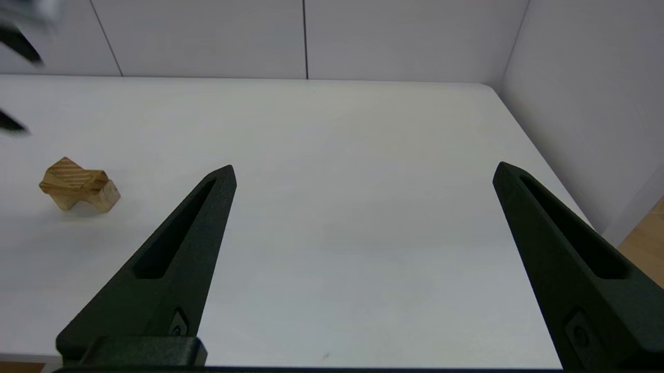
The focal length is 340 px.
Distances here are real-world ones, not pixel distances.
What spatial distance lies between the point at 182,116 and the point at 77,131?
6.66 inches

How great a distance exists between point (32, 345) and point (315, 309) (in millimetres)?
239

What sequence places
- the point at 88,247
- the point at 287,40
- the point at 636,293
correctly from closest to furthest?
the point at 636,293
the point at 88,247
the point at 287,40

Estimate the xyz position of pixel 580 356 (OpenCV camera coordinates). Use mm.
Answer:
(56, 39, 76)

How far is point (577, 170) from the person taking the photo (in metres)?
0.445

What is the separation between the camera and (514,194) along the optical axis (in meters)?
0.109

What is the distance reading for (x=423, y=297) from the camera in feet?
1.019

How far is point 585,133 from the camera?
43.3 centimetres

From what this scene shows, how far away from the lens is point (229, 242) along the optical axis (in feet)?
1.199

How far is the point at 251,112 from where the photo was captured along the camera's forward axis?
0.586 meters

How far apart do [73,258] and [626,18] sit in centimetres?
66.5

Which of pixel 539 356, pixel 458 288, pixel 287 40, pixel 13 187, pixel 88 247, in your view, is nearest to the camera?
pixel 539 356

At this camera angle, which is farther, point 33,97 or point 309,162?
point 33,97

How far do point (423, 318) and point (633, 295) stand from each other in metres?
0.243

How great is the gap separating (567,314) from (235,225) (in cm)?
34.8

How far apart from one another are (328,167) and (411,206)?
128mm

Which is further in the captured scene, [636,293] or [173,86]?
[173,86]

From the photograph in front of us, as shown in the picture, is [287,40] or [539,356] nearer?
[539,356]

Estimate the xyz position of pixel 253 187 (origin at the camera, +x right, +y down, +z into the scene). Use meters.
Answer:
(-0.103, 0.001, 0.436)

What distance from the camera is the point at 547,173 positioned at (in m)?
0.449

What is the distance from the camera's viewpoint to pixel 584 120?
434 millimetres

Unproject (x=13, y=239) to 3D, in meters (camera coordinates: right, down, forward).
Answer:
(-0.357, 0.059, 0.373)

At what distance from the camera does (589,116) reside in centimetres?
42.8
